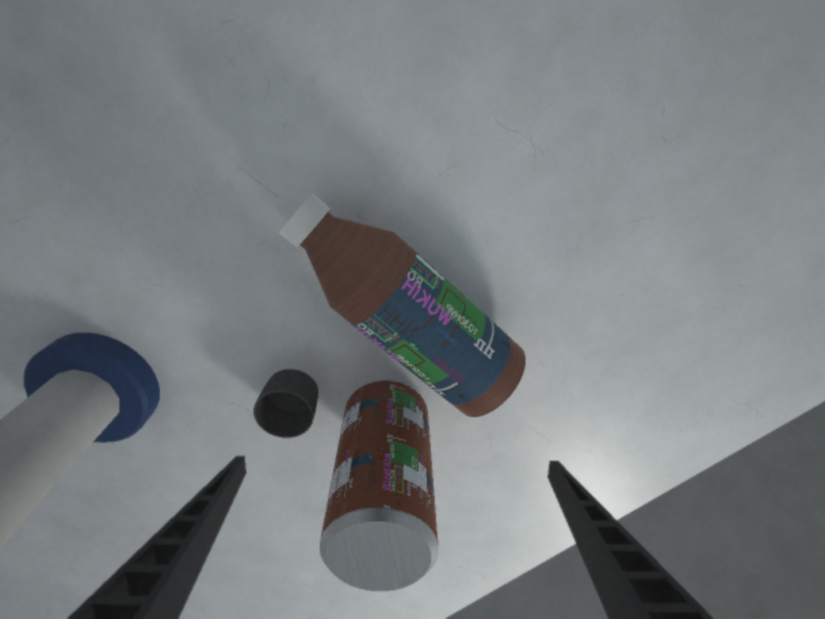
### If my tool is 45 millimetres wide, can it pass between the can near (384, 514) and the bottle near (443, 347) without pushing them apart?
no

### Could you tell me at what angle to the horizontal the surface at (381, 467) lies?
around 90°

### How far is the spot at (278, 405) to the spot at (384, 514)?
around 149 millimetres

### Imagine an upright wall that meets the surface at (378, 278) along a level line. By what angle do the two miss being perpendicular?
around 24°

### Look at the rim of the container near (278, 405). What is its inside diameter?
around 41 millimetres

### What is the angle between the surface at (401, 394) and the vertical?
around 0°

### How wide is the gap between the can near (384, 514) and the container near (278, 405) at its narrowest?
around 21 millimetres

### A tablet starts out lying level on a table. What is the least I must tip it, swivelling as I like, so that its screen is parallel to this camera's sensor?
around 26°

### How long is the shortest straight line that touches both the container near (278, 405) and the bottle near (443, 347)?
around 73 millimetres

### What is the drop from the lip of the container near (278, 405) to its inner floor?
around 26 millimetres

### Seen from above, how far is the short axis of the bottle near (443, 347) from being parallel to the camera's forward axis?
around 44°

